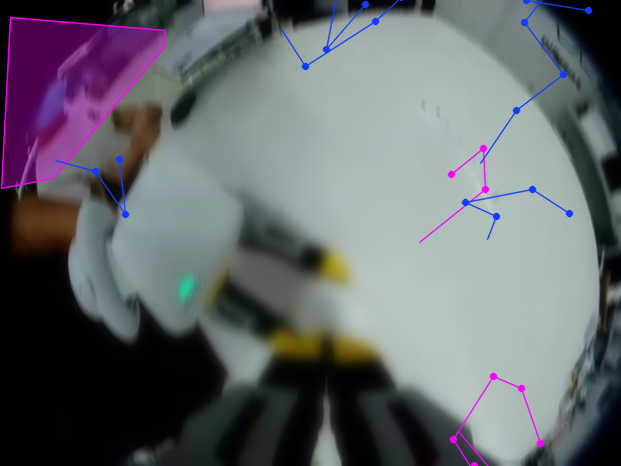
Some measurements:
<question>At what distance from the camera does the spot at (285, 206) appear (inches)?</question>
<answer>12.5 in</answer>
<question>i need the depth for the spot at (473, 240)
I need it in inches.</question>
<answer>11.2 in</answer>
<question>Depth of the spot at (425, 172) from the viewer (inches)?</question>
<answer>11.9 in</answer>
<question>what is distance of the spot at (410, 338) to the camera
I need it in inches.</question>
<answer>11.0 in</answer>
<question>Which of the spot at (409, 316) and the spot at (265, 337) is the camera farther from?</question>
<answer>The spot at (409, 316)</answer>
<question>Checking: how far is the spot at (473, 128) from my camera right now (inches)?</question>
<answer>11.8 in</answer>
